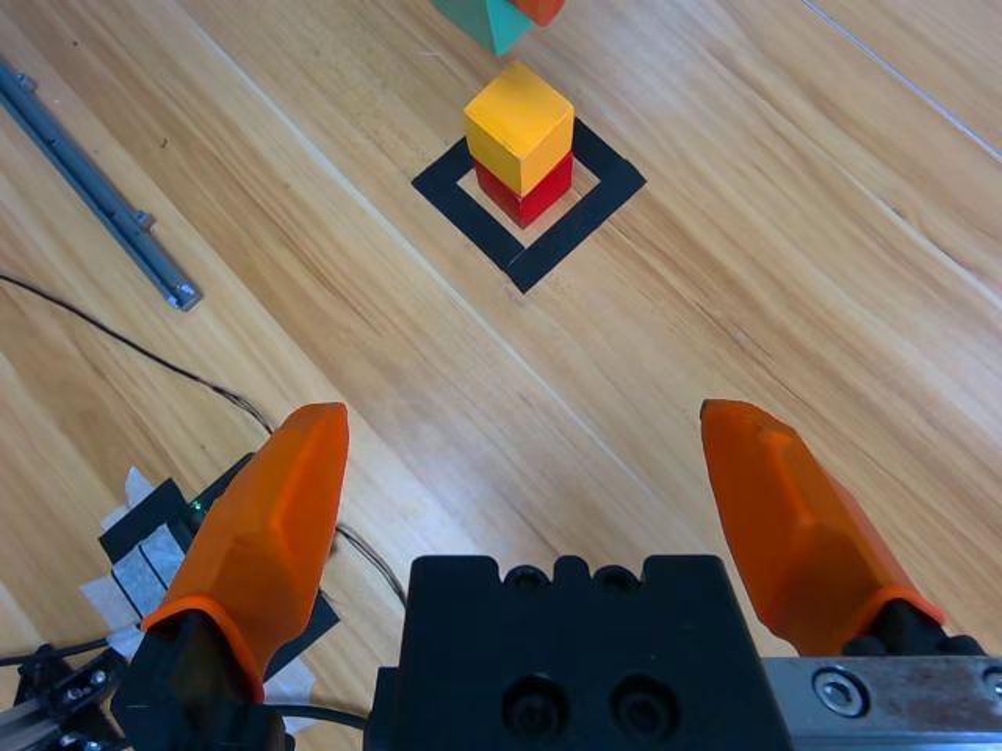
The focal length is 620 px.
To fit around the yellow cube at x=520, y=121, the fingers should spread 52 millimetres.
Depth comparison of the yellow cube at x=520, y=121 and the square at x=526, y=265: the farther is the square.
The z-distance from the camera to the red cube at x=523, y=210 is 349 millimetres.
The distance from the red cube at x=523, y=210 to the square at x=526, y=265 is 33 millimetres.
